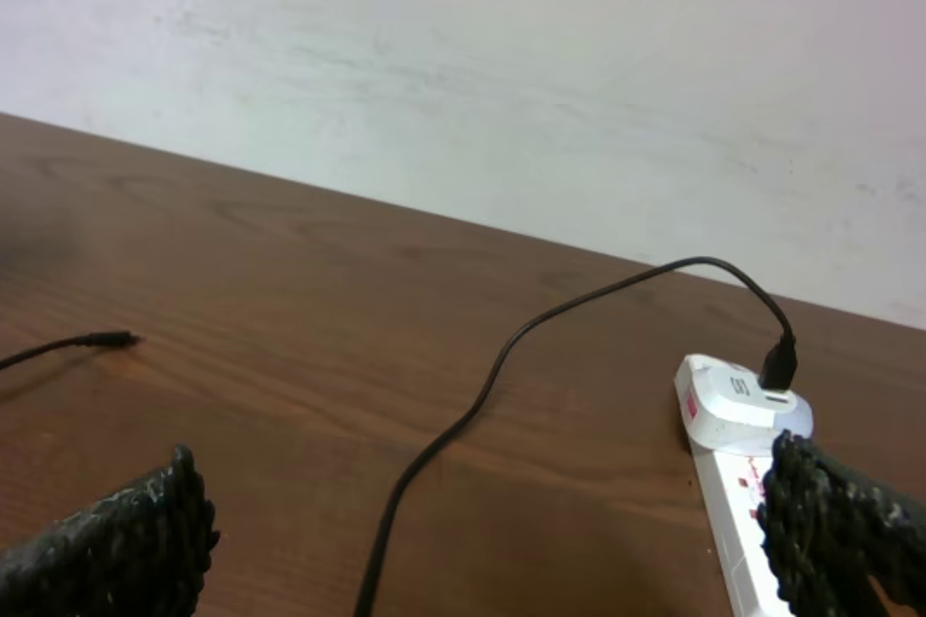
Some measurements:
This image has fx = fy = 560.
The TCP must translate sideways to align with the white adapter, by 14.7 centimeters to the right.
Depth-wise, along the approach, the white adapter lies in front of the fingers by 19.2 centimeters.
